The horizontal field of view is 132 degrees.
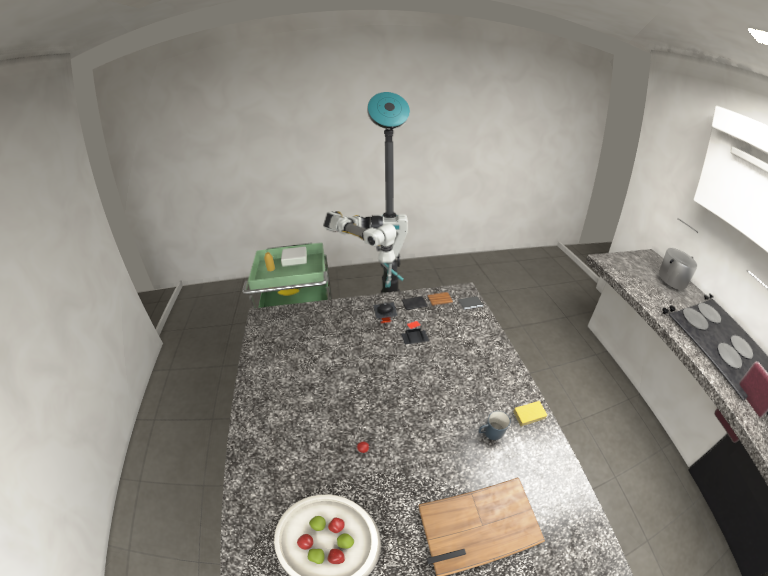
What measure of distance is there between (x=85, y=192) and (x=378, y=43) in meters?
3.028

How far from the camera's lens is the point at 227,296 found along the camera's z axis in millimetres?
3720

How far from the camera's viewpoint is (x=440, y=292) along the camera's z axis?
215.9 centimetres

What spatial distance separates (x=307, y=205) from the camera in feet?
12.061

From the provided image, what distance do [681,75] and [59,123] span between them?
17.237 ft

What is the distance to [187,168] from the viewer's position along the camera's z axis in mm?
3107

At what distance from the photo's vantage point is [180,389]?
2583 millimetres

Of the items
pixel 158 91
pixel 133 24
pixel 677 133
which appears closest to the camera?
pixel 133 24

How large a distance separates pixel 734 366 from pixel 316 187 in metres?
4.230

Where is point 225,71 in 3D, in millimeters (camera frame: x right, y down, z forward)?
(-1597, -2181, 2615)

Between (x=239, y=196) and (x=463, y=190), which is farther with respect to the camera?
(x=463, y=190)

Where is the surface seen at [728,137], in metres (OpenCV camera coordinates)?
(2.588, -1.131, 1.354)

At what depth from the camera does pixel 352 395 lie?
1517mm

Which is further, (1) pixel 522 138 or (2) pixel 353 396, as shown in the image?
(1) pixel 522 138

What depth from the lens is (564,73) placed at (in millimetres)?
3124

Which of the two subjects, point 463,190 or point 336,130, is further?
point 463,190

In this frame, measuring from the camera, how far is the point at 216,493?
72.88 inches

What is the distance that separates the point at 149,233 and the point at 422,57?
3773 millimetres

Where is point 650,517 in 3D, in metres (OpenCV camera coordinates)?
(1.952, 1.681, 1.473)

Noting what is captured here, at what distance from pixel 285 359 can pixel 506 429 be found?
1.148 m

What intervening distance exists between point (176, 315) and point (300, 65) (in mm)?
3092

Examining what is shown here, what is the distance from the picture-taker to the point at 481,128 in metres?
3.464

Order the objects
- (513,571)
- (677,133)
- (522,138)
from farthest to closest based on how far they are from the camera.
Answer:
(522,138), (677,133), (513,571)
